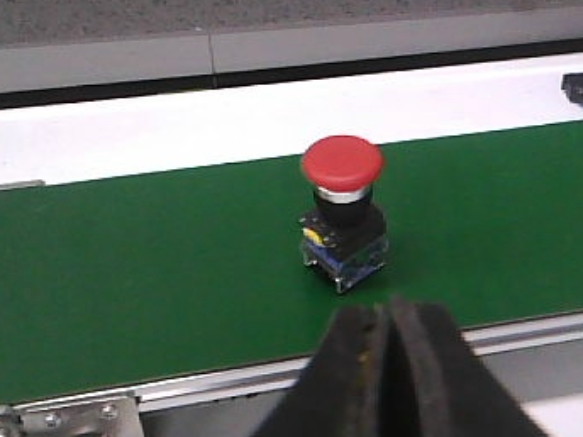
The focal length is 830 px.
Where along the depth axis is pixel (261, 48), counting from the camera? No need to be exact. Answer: 67cm.
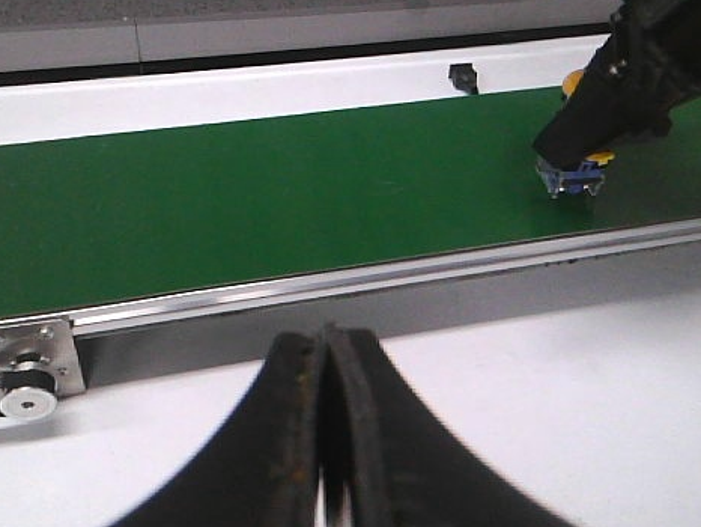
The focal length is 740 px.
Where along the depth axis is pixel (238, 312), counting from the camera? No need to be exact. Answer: 42cm.
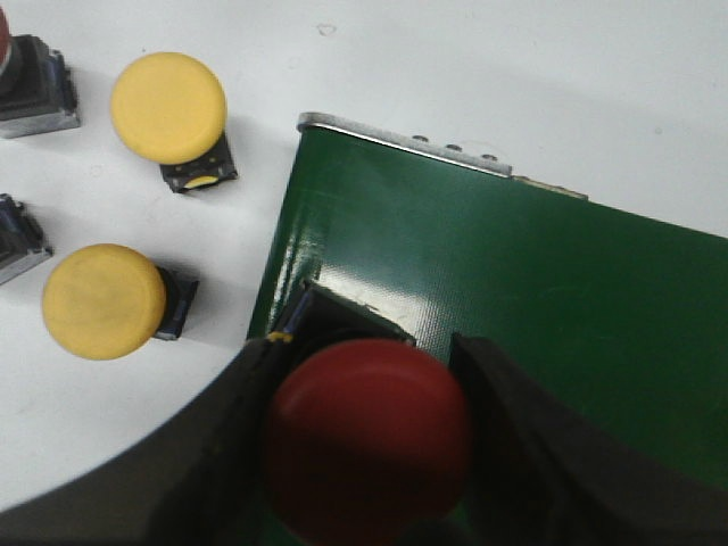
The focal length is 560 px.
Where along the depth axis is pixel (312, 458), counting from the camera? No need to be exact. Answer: 10cm.
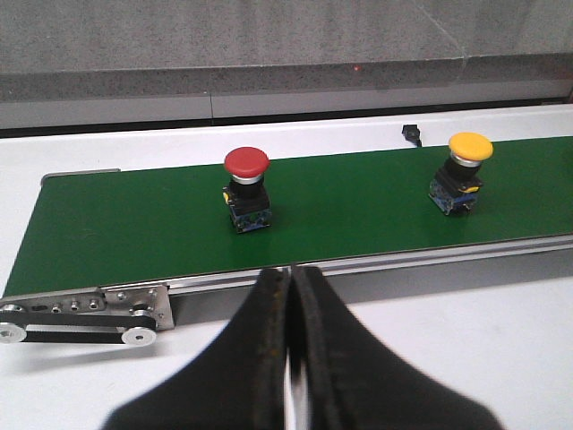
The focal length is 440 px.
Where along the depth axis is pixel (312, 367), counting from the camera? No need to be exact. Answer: 7cm.
